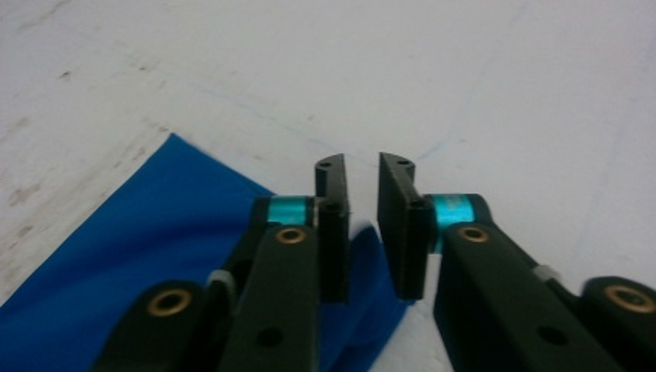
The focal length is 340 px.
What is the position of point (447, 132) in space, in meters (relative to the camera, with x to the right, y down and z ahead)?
(0.064, -0.028, 0.180)

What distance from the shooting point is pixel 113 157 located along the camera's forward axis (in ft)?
0.717

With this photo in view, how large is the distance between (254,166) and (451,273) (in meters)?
0.143

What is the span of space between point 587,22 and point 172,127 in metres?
0.265

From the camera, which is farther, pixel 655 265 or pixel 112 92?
pixel 112 92

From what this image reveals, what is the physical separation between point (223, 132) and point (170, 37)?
12.5 cm

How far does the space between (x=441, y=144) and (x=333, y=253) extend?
11.6 cm

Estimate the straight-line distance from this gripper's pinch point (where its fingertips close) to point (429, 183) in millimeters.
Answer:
69

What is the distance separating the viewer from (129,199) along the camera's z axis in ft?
0.632

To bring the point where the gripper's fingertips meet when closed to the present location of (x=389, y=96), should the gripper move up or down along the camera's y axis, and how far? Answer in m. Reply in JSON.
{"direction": "up", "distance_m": 0.059}

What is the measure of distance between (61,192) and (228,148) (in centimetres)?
11.3

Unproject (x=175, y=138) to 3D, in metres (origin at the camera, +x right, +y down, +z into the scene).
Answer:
(-0.094, -0.029, 0.209)

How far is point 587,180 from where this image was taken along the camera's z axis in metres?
0.153

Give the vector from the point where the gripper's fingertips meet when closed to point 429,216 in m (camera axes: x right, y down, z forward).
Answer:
(0.017, 0.001, -0.027)

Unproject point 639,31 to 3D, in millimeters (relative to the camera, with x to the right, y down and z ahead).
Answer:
(175, -86, 188)

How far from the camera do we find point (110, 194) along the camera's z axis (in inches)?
8.00

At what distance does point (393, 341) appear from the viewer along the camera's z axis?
0.136m

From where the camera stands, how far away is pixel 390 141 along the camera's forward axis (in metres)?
0.184

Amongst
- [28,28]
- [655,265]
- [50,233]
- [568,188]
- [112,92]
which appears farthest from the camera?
[28,28]

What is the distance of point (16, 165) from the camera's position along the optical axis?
233 mm

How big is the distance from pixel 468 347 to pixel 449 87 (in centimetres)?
16.4

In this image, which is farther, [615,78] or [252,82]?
[252,82]

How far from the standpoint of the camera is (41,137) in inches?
9.57

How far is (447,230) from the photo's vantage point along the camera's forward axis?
2.98 inches

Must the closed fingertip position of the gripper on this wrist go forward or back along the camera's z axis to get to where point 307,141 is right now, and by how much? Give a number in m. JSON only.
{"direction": "forward", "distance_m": 0.082}

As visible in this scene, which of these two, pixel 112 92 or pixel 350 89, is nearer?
pixel 350 89

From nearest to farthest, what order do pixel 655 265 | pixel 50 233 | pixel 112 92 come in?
pixel 655 265, pixel 50 233, pixel 112 92
